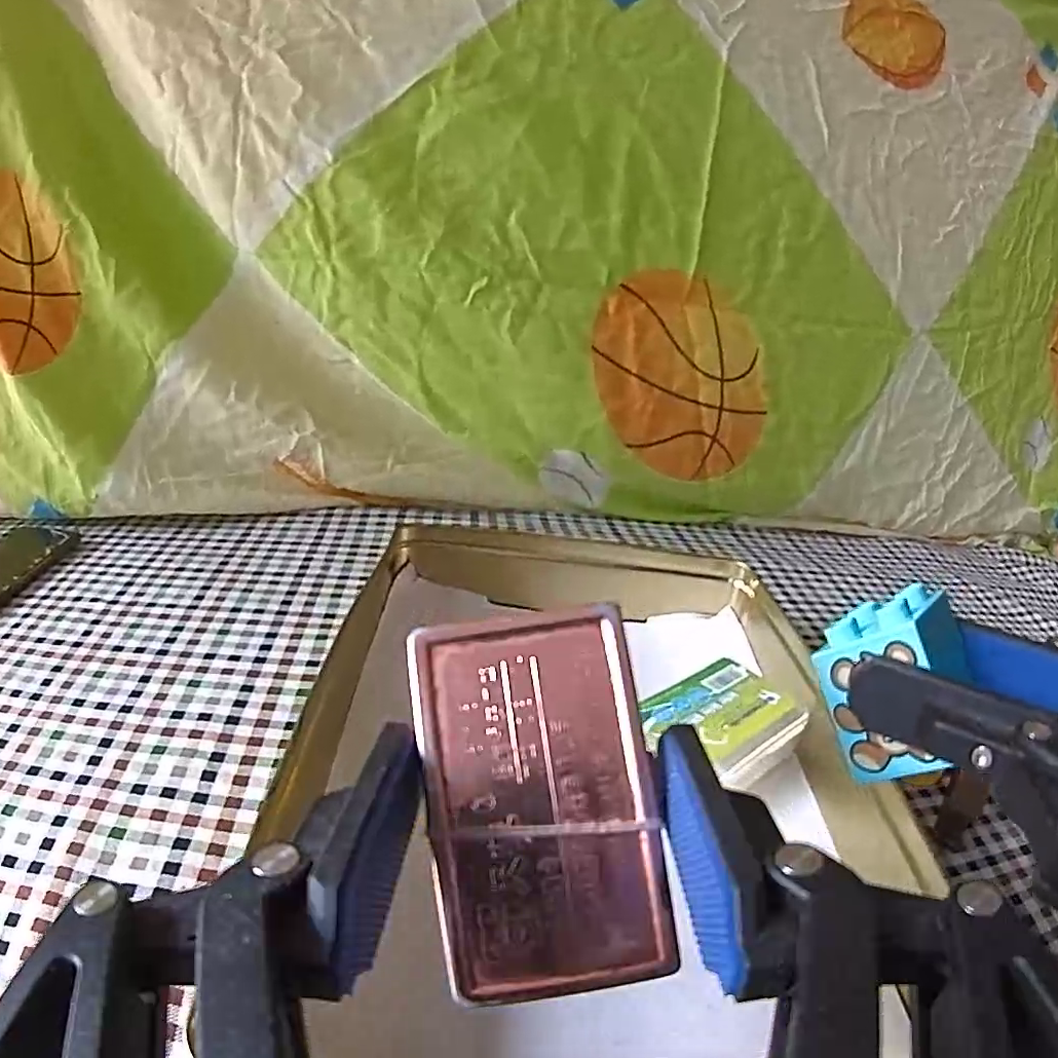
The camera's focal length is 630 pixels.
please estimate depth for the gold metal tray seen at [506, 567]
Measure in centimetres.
approximately 33.9 centimetres
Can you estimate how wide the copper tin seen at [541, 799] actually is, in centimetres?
approximately 4.0 centimetres
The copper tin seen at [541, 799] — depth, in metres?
approximately 0.106 metres
